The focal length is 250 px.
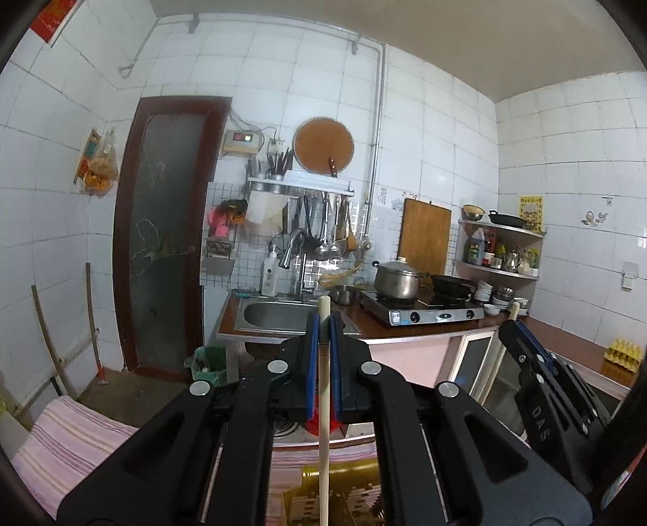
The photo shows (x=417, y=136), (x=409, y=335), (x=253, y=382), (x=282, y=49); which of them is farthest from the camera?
(x=417, y=136)

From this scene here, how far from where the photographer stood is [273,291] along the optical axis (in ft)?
4.473

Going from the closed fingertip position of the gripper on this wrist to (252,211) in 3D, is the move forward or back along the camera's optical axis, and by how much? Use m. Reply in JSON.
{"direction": "forward", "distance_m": 1.049}

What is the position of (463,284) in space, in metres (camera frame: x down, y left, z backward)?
(0.149, -0.811, -1.277)

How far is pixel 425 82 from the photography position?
1.504m

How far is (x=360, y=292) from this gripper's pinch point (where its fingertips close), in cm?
131.2

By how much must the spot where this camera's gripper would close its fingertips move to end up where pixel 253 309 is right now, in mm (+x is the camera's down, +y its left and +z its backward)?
(205, 324, -994)

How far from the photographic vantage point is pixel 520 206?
5.238ft

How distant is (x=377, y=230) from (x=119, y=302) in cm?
175.9

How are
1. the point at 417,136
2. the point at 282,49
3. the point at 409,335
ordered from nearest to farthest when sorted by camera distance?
the point at 409,335
the point at 282,49
the point at 417,136

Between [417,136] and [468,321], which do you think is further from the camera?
[417,136]

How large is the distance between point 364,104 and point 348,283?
1.174 metres

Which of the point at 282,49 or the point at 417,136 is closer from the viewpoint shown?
the point at 282,49

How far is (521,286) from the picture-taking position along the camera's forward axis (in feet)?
4.901

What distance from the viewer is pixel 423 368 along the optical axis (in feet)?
3.873

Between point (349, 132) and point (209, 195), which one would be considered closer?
point (209, 195)

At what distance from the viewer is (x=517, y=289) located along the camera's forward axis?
4.993 feet

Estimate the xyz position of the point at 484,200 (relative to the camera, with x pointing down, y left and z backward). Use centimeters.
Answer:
(-49.4, -138.4, -178.6)

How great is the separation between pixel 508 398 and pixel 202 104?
8.506ft

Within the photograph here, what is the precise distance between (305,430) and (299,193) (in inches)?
49.02

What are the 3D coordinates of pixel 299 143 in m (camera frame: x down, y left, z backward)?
(-0.661, 0.134, -1.335)

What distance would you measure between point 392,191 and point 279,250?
815 mm

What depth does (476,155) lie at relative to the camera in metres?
1.712

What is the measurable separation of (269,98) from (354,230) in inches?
38.14

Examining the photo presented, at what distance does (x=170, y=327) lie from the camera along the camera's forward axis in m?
1.330

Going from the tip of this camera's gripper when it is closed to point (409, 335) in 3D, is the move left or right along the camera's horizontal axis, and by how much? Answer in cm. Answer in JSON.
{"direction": "right", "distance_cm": 38.9}

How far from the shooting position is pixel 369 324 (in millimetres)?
1130
